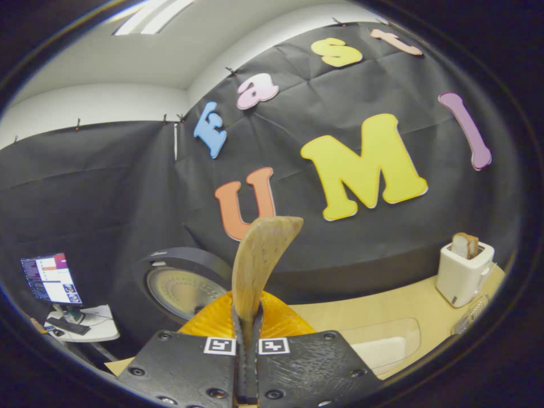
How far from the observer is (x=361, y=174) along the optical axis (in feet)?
1.776

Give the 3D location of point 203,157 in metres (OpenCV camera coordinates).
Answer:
(-0.371, -0.305, 0.961)

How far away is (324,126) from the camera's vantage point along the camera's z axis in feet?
1.957

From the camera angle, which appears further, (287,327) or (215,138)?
(215,138)

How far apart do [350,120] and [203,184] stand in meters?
0.787

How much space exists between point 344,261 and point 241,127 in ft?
2.533

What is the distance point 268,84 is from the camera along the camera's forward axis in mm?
715

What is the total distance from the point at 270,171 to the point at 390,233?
0.506m

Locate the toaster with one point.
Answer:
(463,271)

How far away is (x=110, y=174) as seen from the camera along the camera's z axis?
760 millimetres

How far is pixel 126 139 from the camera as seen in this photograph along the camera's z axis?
876 millimetres

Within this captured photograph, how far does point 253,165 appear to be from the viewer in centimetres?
77.6

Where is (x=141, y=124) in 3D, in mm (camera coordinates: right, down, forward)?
(-887, -686, 978)

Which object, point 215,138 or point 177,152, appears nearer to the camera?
point 215,138

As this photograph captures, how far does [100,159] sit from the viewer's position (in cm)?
71.8

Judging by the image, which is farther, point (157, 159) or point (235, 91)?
point (157, 159)

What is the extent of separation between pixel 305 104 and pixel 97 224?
46.73 inches

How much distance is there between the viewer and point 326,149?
0.599m
